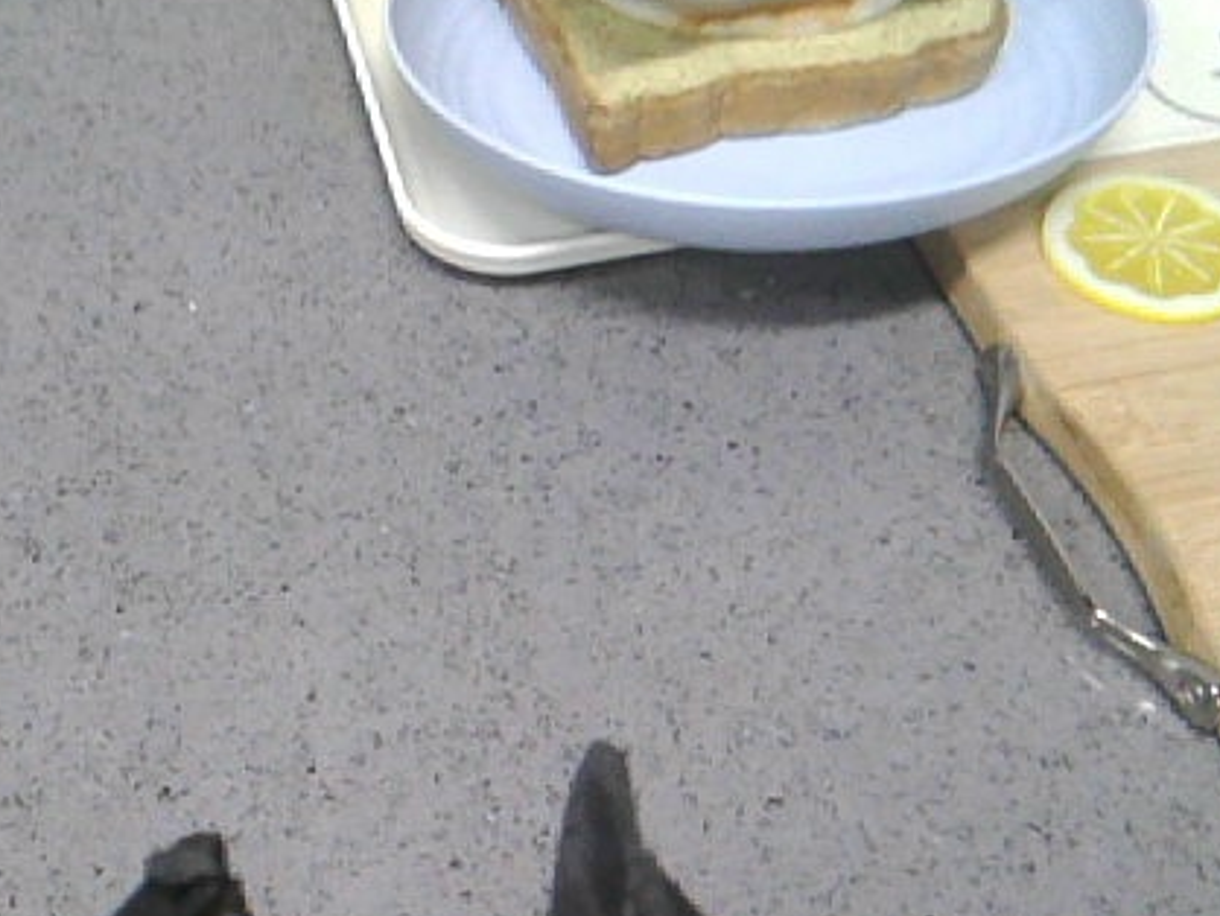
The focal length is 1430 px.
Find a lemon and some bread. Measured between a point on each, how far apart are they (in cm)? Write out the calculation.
Lemon: at (1157, 249), depth ≈ 39.4 cm
Bread: at (643, 88), depth ≈ 41.0 cm
Offset across the image ≈ 14.6 cm
Depth offset = 41.0 - 39.4 = 1.6 cm
Straight-line distance = sqrt(offset across the image^2 + depth offset^2) = sqrt(14.6^2 + 1.6^2) = 14.7 cm
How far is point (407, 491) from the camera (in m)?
0.377
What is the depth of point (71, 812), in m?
0.323
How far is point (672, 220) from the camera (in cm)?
37.6
